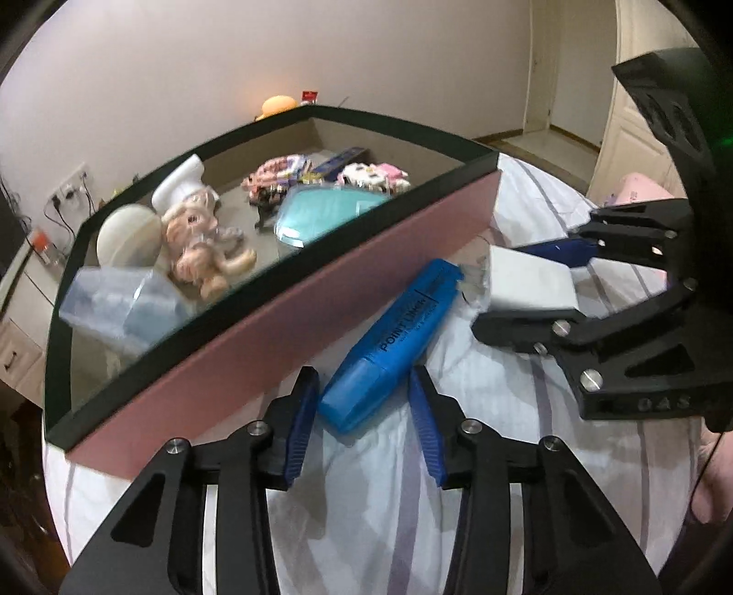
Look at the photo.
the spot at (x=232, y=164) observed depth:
245 millimetres
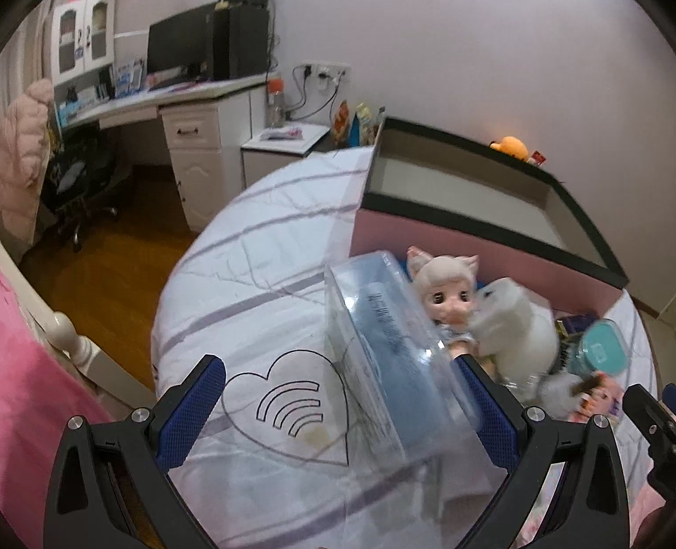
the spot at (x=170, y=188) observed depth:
1540 millimetres
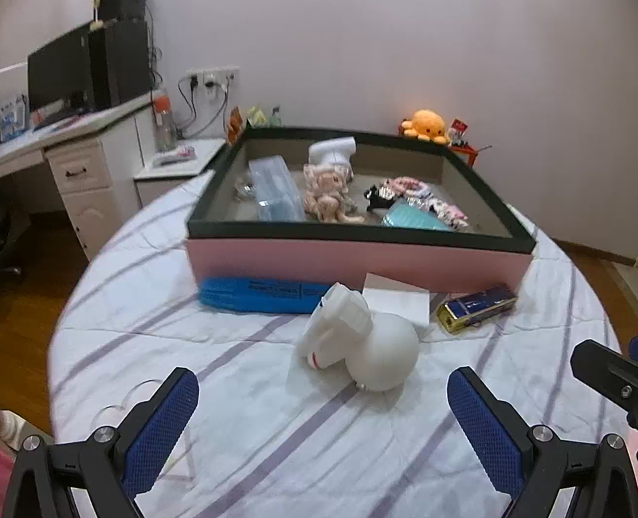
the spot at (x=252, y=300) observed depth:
203 millimetres
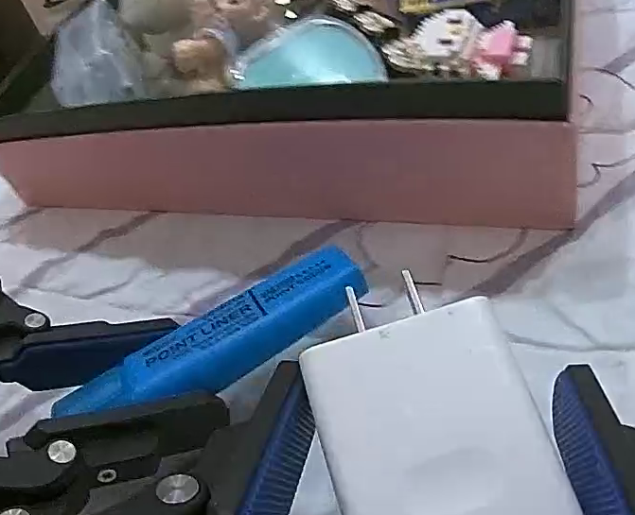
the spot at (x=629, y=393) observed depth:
138 millimetres
